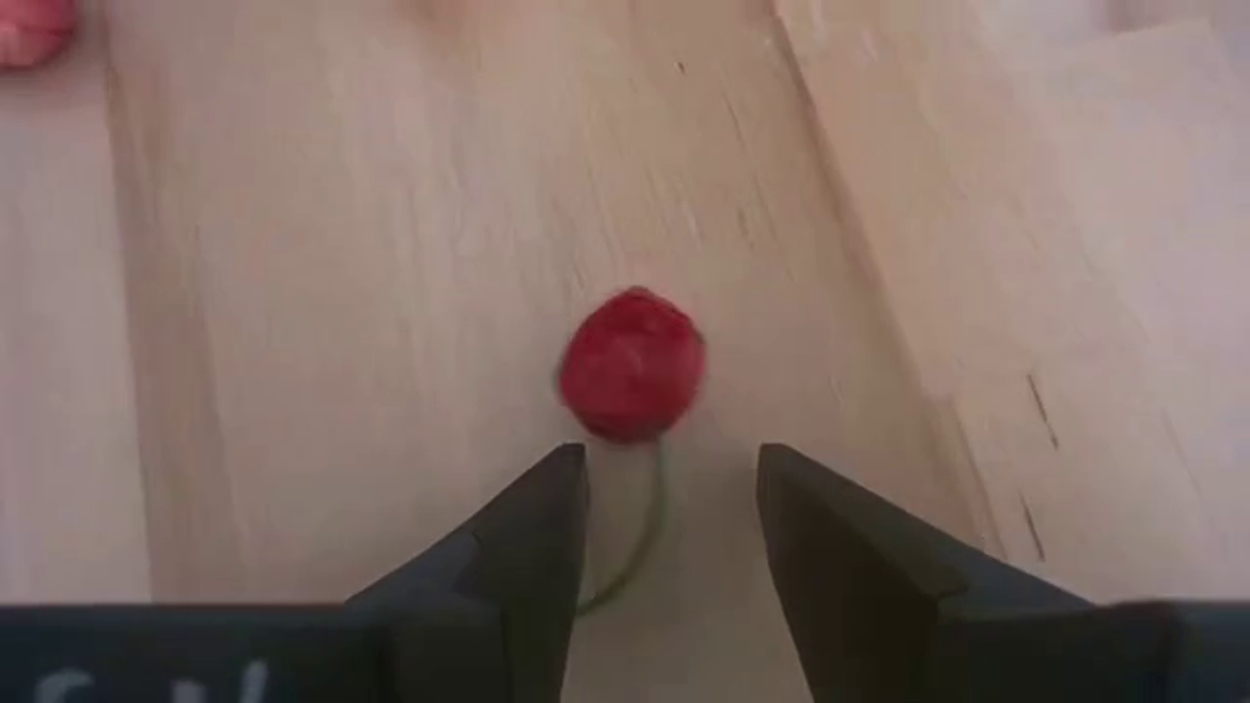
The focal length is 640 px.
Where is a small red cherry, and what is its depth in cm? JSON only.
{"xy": [633, 366], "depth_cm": 10.0}
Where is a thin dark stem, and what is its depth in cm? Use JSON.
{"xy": [645, 532], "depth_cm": 10.7}
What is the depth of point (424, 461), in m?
0.109
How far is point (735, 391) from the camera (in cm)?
11.4
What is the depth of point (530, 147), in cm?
12.4
